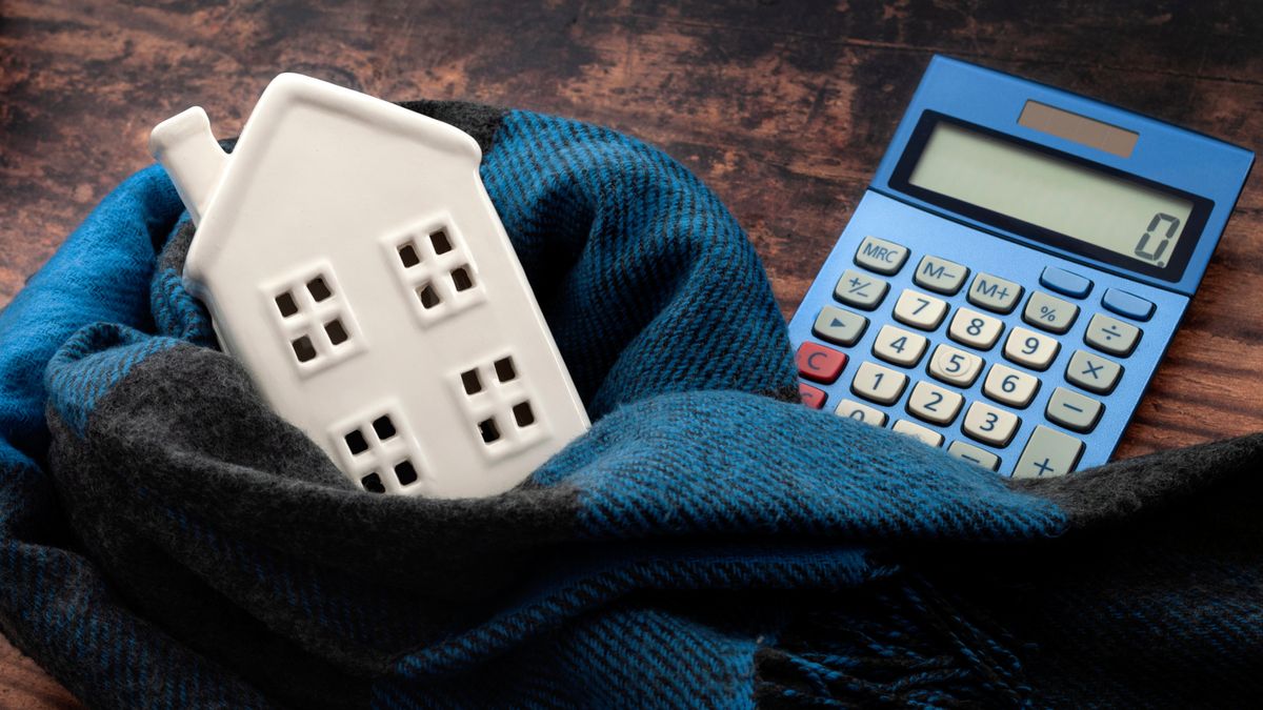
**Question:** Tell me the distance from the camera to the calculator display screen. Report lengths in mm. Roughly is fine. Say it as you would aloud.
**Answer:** six hundred sixteen millimetres

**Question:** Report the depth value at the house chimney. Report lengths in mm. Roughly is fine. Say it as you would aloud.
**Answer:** five hundred one millimetres

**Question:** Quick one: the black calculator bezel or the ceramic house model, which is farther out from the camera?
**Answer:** the black calculator bezel

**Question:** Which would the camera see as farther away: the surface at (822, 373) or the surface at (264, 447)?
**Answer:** the surface at (822, 373)

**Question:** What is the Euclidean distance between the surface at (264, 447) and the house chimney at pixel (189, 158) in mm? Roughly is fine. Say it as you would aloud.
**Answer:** seventy-four millimetres

